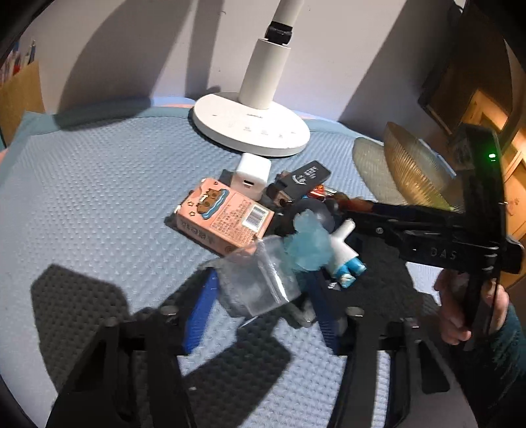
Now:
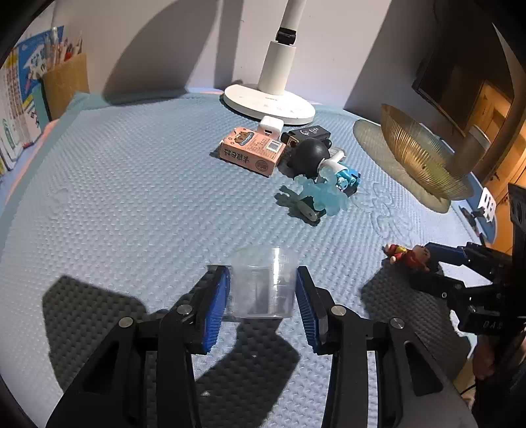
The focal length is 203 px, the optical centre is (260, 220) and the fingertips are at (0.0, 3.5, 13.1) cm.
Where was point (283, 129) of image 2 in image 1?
[270, 177]
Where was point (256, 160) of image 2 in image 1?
[225, 245]
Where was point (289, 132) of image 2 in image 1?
[278, 181]
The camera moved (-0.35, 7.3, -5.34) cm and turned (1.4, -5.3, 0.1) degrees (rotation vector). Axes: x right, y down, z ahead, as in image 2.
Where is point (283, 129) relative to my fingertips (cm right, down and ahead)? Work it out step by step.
Same point in image 1: (270, 177)
Lens distortion: too large to triangulate
Depth: about 26.0 cm
Right of the camera: about 3.2 cm
Down from the camera: about -12.5 cm
From the fingertips = (right, down, depth) - fingertips = (3.2, -12.5, 26.0) - (0.0, 3.5, 13.1) = (3.2, -16.0, 12.9) cm
Would closing now pinch that exact spot? no
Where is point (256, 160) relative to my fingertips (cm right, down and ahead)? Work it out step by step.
Same point in image 1: (225, 245)
Lens distortion: small
Corrected for the turn = (225, 245) rotated by (-1.4, 5.3, -0.1) degrees = (244, 250)
Disparity in y = 250 - 160 = 90 px
Pixels from centre = 250 - 220 = 30 px
Depth = (focal length * move down - pixels from centre * move ahead) / disparity = (203 * 7.3 - 30 * (-5.34)) / 90 = (1481.9 - (-160.2)) / 90 = 1642.1 / 90 = 18.2 cm
Right of the camera = (x - centre x) * depth / focal length = (256 - 260) * 18.2 / 203 = -0.4 cm
Down from the camera = (y - centre y) * depth / focal length = (160 - 220) * 18.2 / 203 = -5.4 cm
From the fingertips = (right, down, depth) - fingertips = (-0.4, -5.4, 18.2) - (0.0, 3.5, 13.1) = (-0.4, -8.9, 5.1) cm
Would closing now pinch that exact spot? no
